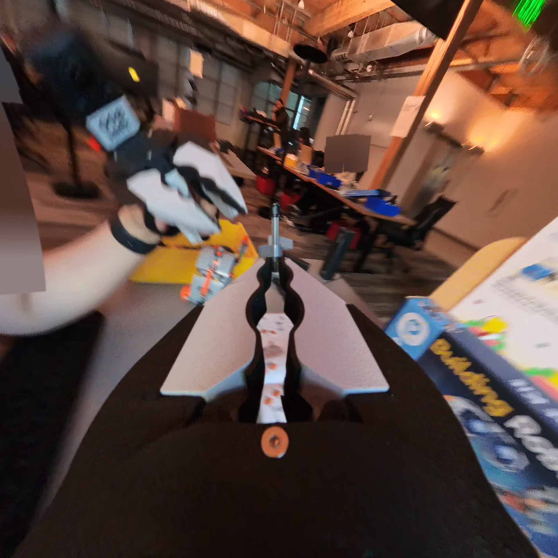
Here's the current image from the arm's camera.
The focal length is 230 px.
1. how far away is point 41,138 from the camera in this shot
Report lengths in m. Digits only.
3.59
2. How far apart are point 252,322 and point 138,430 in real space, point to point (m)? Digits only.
0.04
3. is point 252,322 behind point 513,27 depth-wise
No.
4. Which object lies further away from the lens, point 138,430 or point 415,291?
point 415,291
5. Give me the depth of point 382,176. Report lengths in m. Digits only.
3.31
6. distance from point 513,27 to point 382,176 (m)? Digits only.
2.14
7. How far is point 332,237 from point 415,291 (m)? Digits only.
1.28
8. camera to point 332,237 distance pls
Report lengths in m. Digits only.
3.40
